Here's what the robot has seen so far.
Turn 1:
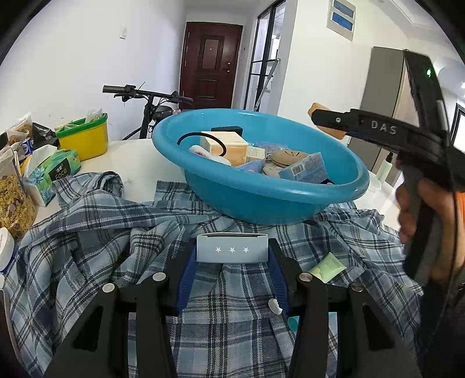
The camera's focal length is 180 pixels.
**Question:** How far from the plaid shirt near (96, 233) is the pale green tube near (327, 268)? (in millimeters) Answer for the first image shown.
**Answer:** 266

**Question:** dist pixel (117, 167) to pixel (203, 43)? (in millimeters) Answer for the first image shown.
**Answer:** 3969

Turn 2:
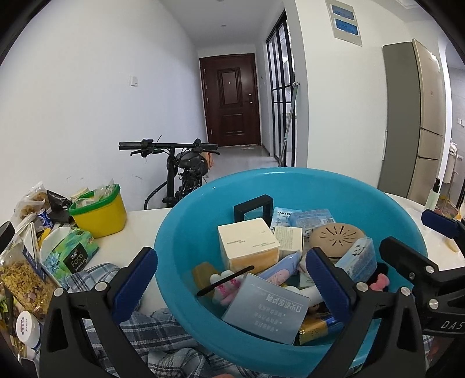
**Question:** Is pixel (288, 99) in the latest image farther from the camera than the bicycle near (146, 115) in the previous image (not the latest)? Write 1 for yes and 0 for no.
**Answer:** 1

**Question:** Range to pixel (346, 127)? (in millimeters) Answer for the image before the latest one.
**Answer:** 132

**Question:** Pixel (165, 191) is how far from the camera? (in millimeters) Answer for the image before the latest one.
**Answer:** 267

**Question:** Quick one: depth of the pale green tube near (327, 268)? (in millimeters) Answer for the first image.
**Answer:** 174

